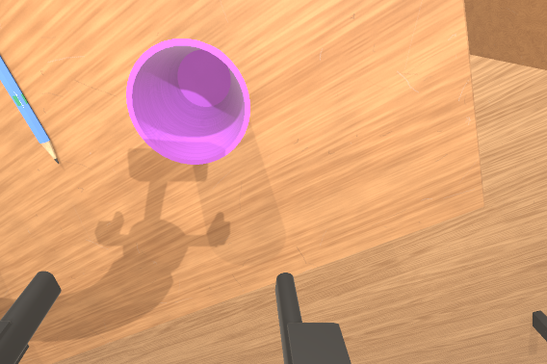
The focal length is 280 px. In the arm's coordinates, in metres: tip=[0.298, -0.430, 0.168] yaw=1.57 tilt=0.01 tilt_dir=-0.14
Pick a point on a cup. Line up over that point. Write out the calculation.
Cup: at (188, 101)
Spot straight below the gripper: (205, 138)
Offset right in the picture ≈ -0.011 m
Offset up in the picture ≈ 0.033 m
Picture right, in the arm's axes = (cos(yaw), sin(yaw)) = (cos(1.57), sin(1.57)) = (0.001, 1.000)
Picture up, in the arm's axes = (-sin(yaw), cos(yaw)) = (-1.000, 0.001)
Move = offset right · picture right + offset up · picture up = -0.011 · (0.001, 1.000) + 0.033 · (-1.000, 0.001) = (-0.033, -0.011) m
New position = tip + move = (0.298, -0.430) + (-0.033, -0.011) = (0.265, -0.441) m
Distance to move = √((-0.033)² + (-0.011)²) = 0.035 m
Lined up already (within 0.02 m)? 0.035 ≥ 0.02, so no
